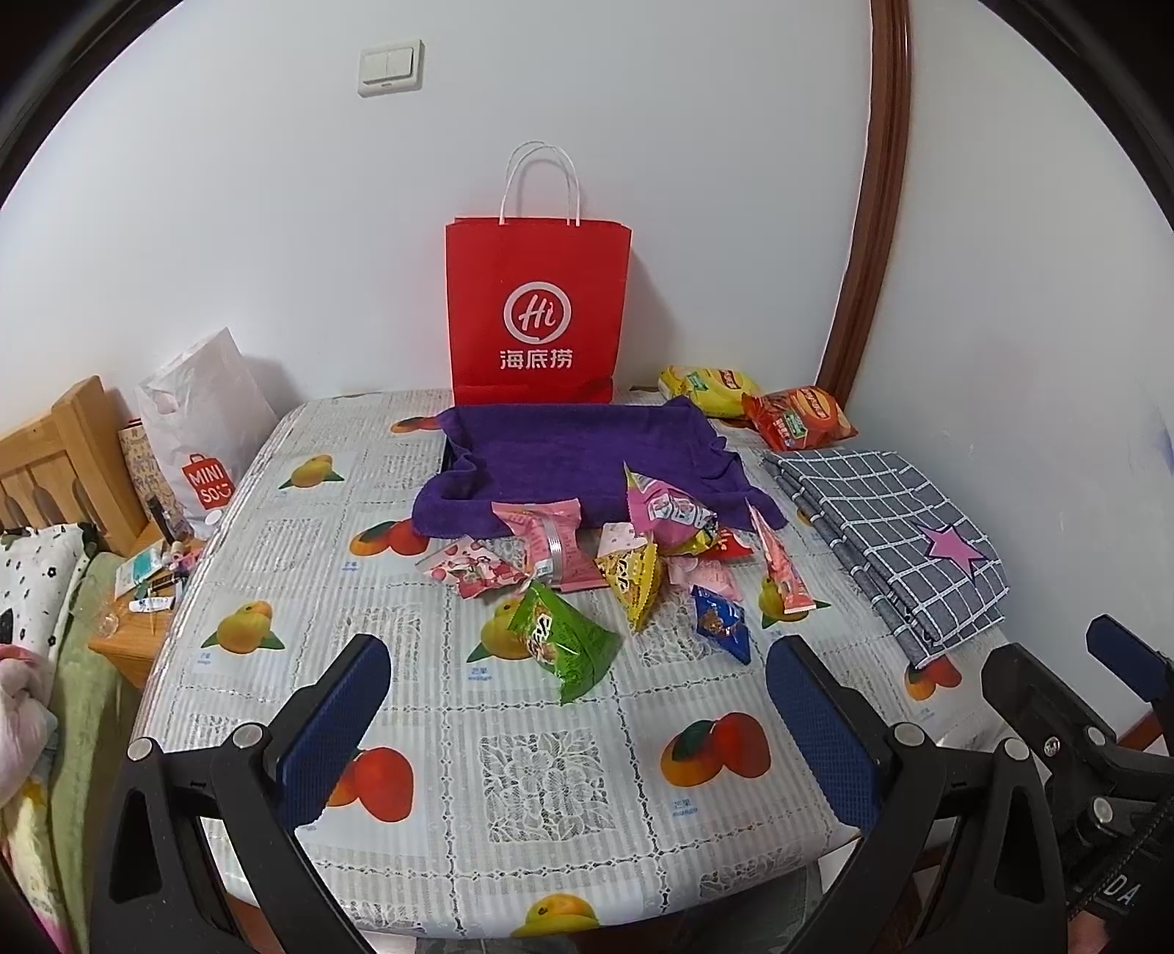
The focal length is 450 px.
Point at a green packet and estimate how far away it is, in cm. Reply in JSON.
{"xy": [564, 641], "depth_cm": 29.2}
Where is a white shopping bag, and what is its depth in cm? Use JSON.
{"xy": [205, 415], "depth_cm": 46.7}
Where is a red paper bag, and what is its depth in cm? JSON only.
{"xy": [536, 289], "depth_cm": 50.8}
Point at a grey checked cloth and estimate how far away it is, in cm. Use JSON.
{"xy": [923, 564], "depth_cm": 39.0}
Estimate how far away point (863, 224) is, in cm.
56.8
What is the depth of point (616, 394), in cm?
71.3
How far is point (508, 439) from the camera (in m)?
0.56
